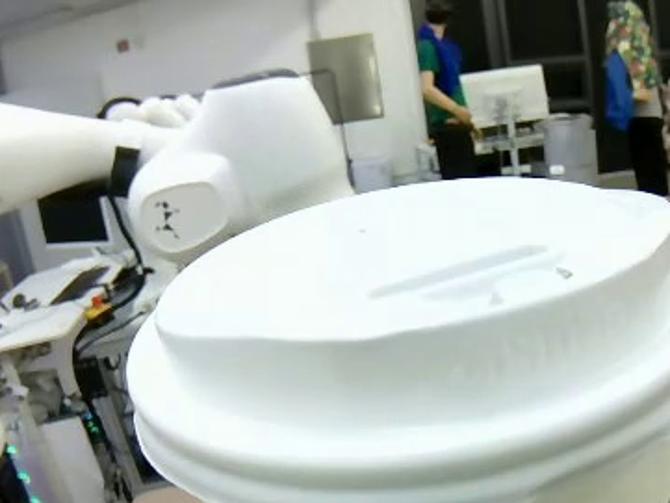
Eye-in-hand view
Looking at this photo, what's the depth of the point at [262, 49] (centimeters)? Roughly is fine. Maybe 608 centimeters.
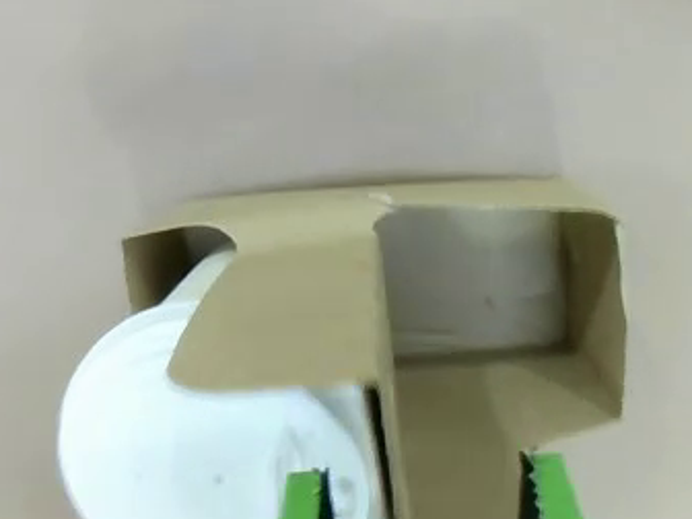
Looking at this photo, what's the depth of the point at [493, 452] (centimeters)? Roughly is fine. Maybe 27 centimeters.
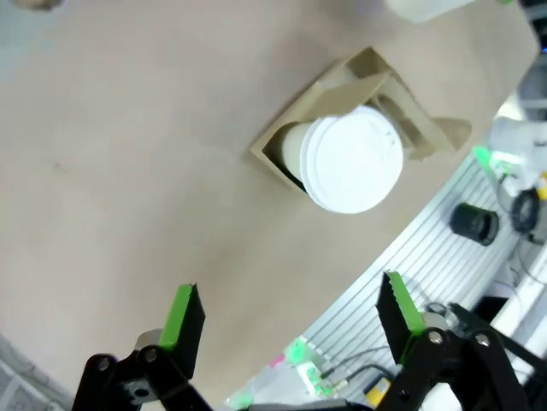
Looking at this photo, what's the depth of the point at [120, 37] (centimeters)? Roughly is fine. Maybe 33 centimeters.
